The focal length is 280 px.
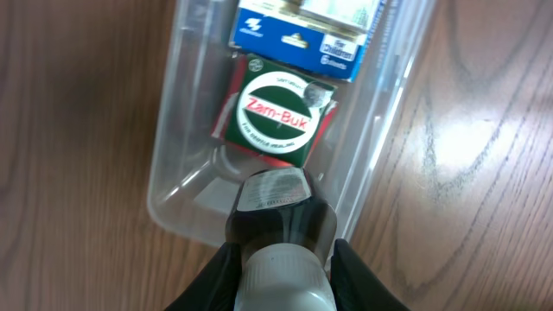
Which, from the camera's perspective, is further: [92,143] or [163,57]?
[92,143]

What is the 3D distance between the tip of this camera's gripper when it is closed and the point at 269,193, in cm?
3.5

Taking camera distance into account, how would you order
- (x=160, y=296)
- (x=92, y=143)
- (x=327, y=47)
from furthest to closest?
(x=160, y=296) → (x=92, y=143) → (x=327, y=47)

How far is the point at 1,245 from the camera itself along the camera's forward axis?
1.068 ft

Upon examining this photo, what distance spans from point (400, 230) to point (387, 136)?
93 mm

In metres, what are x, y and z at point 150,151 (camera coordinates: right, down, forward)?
(-0.129, -0.005, 0.282)

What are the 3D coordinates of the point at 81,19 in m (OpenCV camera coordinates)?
(-0.187, -0.130, 0.263)

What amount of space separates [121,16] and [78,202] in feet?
0.653

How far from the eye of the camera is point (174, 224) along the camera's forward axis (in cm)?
17.9

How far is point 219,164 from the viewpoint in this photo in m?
0.274

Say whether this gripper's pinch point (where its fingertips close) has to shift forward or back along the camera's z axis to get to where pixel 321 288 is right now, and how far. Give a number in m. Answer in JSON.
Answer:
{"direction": "back", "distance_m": 0.020}

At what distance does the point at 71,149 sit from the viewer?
291 mm

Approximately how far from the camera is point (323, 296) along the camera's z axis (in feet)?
0.242

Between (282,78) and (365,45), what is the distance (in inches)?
3.01

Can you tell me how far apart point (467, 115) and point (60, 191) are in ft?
1.358

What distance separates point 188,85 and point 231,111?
0.044 meters

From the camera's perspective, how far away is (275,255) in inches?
3.28

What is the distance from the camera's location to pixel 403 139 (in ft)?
0.825

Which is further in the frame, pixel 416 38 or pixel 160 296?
pixel 160 296

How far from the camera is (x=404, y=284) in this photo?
27.9 centimetres

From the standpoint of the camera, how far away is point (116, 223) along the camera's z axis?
303mm

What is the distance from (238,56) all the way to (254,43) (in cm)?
3.3

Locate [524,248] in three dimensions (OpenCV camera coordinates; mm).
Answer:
(230, 86, 259)

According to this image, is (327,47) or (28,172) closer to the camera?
(327,47)

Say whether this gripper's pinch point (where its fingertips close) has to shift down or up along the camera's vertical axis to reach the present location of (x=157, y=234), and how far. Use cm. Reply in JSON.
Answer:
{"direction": "down", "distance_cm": 5.0}

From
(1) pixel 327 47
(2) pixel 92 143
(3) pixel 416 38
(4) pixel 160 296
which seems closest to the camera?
(1) pixel 327 47

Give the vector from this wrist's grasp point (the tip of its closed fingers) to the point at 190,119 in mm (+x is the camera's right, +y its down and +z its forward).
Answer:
(-61, -60, 103)
